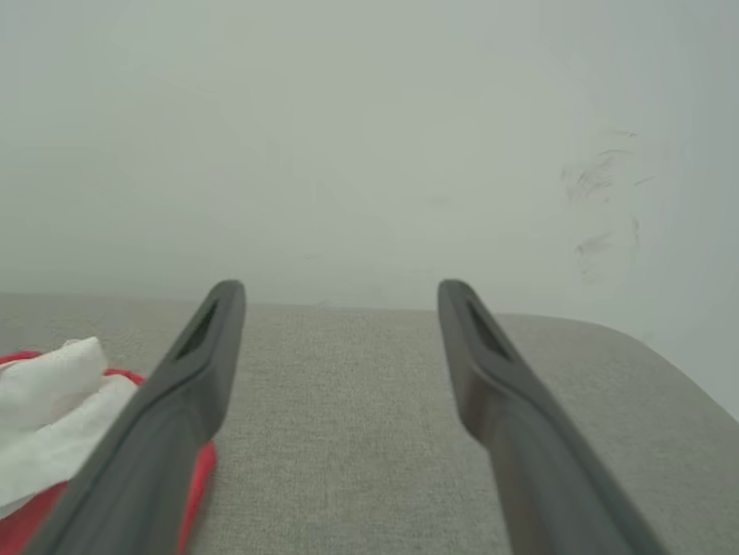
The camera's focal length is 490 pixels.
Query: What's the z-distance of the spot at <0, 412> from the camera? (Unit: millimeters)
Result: 214 mm.
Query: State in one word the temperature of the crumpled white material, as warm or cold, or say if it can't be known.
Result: Unknown
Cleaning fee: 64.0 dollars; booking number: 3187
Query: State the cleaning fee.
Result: 64.0 dollars
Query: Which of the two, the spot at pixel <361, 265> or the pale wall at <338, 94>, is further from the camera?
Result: The spot at pixel <361, 265>.
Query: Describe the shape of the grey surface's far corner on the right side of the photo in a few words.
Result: Rounded, gently curved
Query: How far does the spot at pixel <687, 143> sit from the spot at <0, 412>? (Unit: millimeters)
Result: 732 mm.
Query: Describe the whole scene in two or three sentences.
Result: Two grey gripper fingers reach over a grey, fabric-like surface in front of a pale wall with dark scuff marks on its right side. At the lower left, a crumpled white material sits in or on something red. The rest of the grey surface looks empty.
